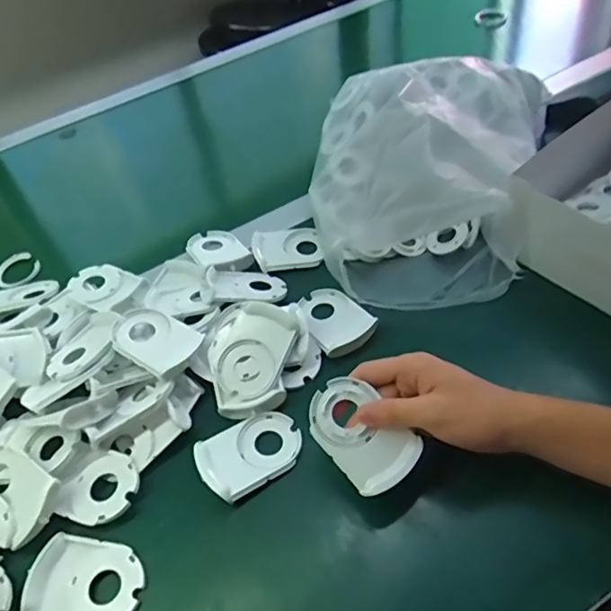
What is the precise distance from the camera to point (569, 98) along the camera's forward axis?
2.177 ft

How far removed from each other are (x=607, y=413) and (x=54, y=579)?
40.8cm

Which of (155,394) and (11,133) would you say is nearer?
(155,394)

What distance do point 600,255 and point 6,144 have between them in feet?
7.050

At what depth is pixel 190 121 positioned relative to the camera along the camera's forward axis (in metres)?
2.376

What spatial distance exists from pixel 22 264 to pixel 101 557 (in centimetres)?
39.8

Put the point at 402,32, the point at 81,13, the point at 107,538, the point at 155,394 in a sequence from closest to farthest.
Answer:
the point at 107,538
the point at 155,394
the point at 81,13
the point at 402,32

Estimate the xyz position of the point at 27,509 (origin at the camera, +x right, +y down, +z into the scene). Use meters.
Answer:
(-0.215, 0.158, 0.419)

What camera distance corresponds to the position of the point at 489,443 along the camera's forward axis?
37.4 cm

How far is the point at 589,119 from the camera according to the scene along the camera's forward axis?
50.6 cm

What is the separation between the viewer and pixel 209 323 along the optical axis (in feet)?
1.708

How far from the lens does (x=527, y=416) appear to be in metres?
0.367

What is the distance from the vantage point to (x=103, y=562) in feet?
1.310

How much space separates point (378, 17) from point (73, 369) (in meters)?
2.092

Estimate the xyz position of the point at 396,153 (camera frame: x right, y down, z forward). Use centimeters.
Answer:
(9.1, -15.1, 53.9)

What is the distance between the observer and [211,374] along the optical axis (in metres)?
0.479

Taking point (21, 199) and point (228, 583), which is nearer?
point (228, 583)

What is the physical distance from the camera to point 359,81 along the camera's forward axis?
2.086 ft

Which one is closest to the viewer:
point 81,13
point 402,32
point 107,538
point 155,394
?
point 107,538

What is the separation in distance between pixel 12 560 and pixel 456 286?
444 mm

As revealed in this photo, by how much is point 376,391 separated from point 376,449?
43 mm

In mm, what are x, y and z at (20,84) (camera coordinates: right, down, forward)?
(-1008, -780, 1916)

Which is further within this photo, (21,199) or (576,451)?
(21,199)
